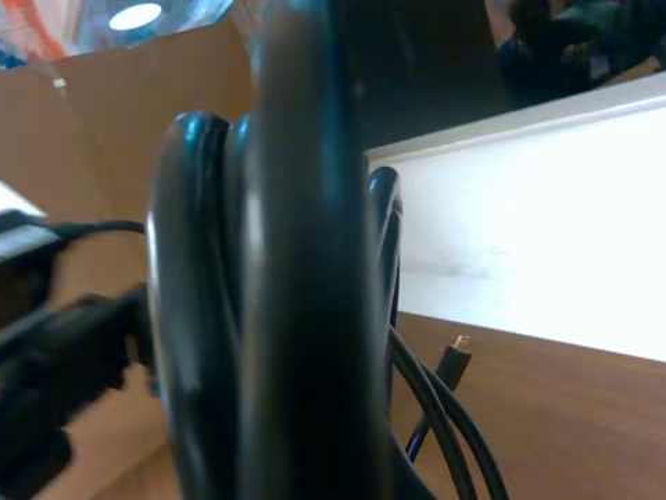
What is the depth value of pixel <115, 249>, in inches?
35.0 in
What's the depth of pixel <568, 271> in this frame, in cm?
68.7 cm
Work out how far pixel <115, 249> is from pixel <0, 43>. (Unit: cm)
201.0 cm
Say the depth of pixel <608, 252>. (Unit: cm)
62.5 cm
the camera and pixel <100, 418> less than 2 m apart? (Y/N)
Y
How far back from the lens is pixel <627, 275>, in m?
0.618 m
